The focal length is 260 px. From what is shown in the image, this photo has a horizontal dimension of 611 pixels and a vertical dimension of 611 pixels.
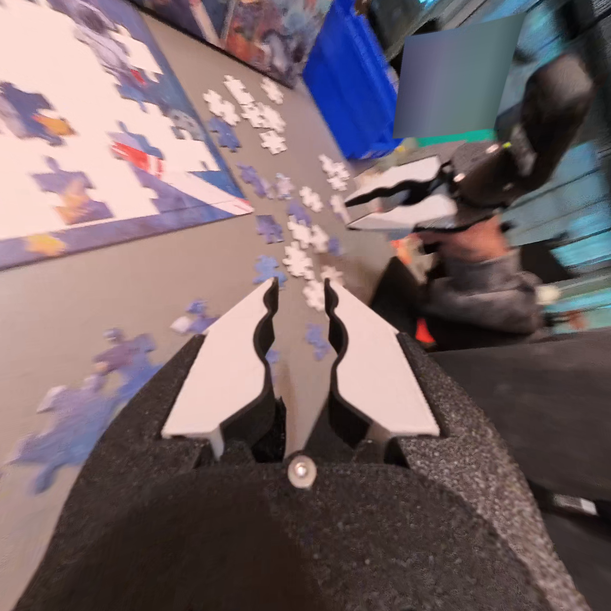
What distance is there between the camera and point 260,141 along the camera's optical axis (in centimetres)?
31.5

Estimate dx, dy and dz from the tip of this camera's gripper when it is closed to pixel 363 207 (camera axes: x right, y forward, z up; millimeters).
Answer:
(111, 336, 173)

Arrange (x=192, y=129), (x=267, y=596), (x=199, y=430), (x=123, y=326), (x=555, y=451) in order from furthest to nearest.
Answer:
(x=192, y=129)
(x=555, y=451)
(x=123, y=326)
(x=199, y=430)
(x=267, y=596)

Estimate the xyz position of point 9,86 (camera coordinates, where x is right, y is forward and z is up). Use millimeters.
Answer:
(-172, 149, 128)

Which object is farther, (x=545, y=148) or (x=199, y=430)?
(x=545, y=148)

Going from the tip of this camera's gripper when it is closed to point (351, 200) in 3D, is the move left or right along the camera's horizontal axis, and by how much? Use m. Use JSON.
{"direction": "right", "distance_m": 0.050}

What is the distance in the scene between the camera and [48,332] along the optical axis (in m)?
0.129

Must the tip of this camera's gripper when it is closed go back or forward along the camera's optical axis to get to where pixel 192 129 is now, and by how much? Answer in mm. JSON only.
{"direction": "forward", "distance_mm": 87}

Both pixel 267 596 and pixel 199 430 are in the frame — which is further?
pixel 199 430

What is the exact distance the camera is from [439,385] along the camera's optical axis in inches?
2.93

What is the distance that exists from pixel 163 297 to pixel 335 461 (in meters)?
0.187

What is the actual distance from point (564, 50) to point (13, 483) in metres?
6.809

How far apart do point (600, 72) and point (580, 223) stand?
2355 millimetres

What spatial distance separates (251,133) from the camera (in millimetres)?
306

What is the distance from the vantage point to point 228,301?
8.24 inches

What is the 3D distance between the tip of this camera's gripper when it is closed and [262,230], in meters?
0.136

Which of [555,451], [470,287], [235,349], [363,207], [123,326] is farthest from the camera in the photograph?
[363,207]

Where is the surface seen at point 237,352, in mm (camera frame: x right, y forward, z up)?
(-23, 85, -16)

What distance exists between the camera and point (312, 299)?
289 millimetres

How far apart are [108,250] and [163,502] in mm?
165

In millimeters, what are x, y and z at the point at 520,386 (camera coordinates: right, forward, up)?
(210, 250, -79)

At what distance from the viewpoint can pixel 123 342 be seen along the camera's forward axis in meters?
0.150

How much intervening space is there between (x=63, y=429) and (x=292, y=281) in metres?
0.202

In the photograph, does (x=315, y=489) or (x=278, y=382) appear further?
(x=278, y=382)

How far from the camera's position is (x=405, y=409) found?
0.068 meters

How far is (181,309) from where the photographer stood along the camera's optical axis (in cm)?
18.1
